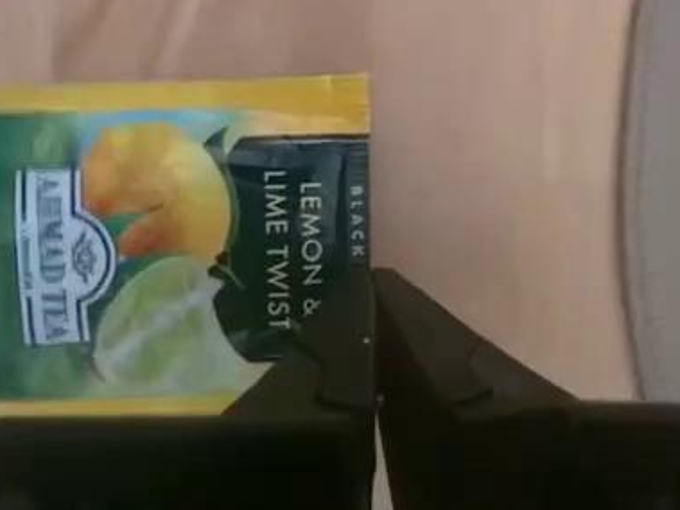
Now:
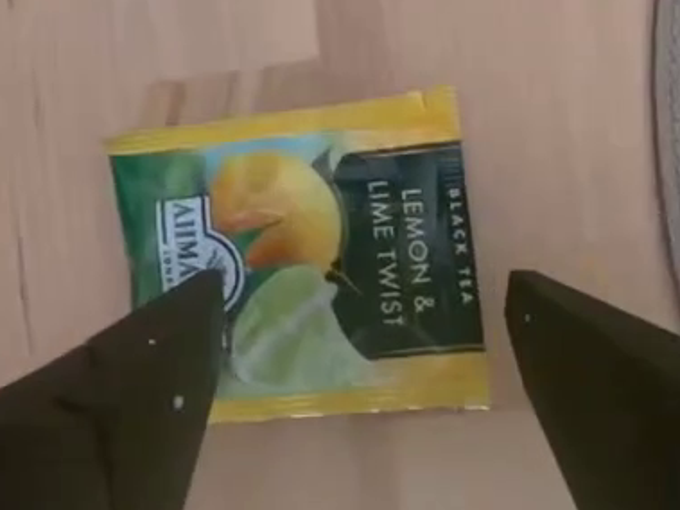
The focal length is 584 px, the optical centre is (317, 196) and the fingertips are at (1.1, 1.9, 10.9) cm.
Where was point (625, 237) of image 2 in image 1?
[587, 179]
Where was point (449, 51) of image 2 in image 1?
out of view
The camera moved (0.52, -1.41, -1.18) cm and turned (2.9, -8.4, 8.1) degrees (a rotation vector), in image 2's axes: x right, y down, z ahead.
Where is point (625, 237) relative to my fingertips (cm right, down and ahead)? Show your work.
Same point in image 1: (587, 179)
Lens distortion: small
With the camera's turn undone = (587, 179) rotated by (-2.9, 8.4, -8.1) degrees = (695, 161)
Shift in y = 161 - 237 = -76 px
Pixels from centre = 161 - 196 = -35 px
Depth = (focal length * move down - pixels from centre * move ahead) / shift = (584 * (-1.41) - (-35) * (-1.18)) / (-76) = (-823.44 - 41.3) / (-76) = -864.74 / (-76) = 11.4 cm
Right of the camera = (x - centre x) * depth / focal length = (625 - 317) * 11.4 / 584 = 6.0 cm
Down from the camera = (y - centre y) * depth / focal length = (237 - 196) * 11.4 / 584 = 0.8 cm
From the fingertips = (right, down, depth) - fingertips = (6.0, 0.8, 11.4) - (1.1, 1.9, 10.9) = (4.9, -1.1, 0.5) cm
If I closed now, would that point be between the fingertips? no
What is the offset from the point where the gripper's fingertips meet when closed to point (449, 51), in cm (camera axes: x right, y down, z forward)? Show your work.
Same point in image 1: out of view, so can't triangulate
Depth ≈ 12.3 cm
Right of the camera = (x - centre x) * depth / focal length = (449 - 317) * 12.3 / 584 = 2.8 cm
Down from the camera = (y - centre y) * depth / focal length = (51 - 196) * 12.3 / 584 = -3.1 cm
From the fingertips = (right, down, depth) - fingertips = (2.8, -3.1, 12.3) - (1.1, 1.9, 10.9) = (1.7, -5.0, 1.4) cm
If I closed now, would that point be between the fingertips? no
